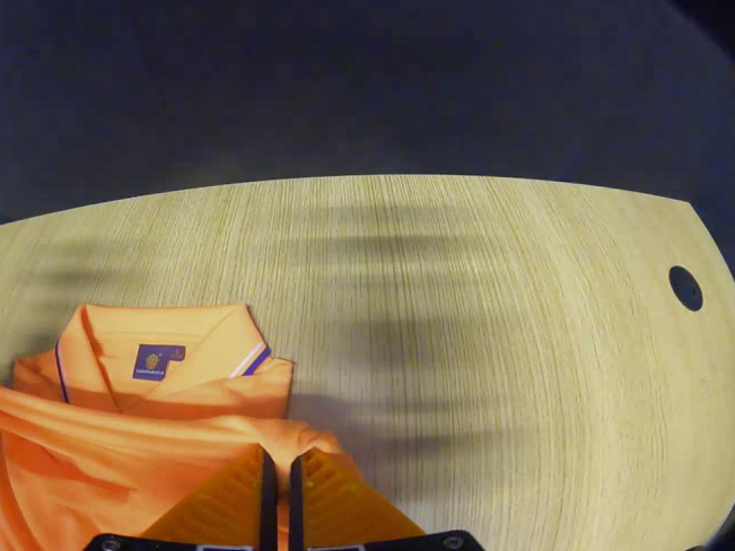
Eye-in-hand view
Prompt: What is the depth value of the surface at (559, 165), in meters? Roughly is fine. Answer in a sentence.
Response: The range from the camera to the surface at (559, 165) is 0.28 meters.

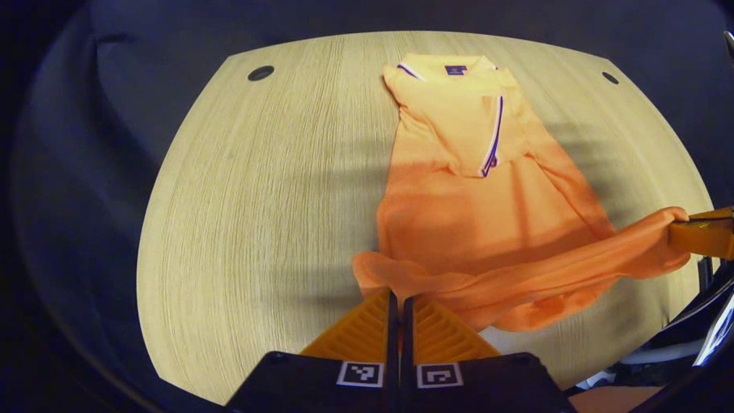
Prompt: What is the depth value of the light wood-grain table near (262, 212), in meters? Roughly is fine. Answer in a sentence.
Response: The range from the camera to the light wood-grain table near (262, 212) is 0.29 meters.

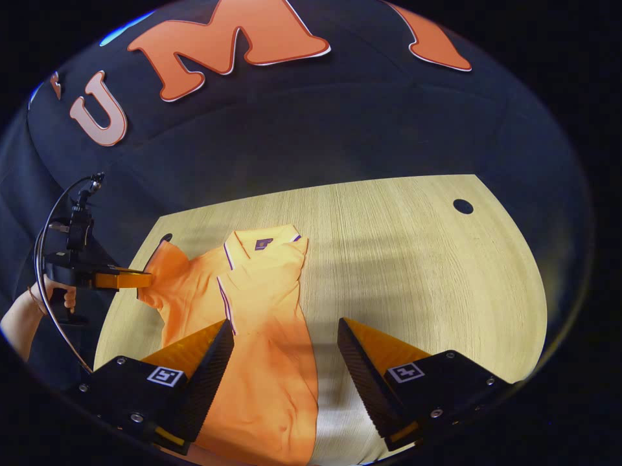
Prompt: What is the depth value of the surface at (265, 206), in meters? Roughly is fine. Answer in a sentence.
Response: The range from the camera to the surface at (265, 206) is 0.53 meters.

